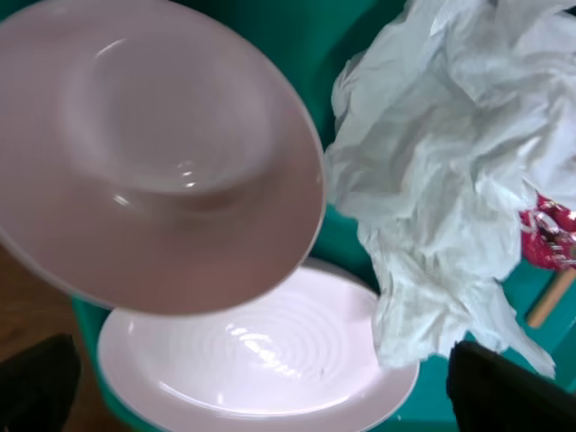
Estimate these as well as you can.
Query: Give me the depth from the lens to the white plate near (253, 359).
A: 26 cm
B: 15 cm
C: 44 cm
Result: A
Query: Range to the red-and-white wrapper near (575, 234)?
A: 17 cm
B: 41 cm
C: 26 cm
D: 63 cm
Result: A
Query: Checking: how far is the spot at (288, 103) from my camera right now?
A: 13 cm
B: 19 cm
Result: A
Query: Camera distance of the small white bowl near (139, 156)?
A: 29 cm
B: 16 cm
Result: B
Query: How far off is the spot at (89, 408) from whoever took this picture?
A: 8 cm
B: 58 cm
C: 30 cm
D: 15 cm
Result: C
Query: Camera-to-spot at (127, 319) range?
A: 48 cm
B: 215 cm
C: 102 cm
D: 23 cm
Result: D
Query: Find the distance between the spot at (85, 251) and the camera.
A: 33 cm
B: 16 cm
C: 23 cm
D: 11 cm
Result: B
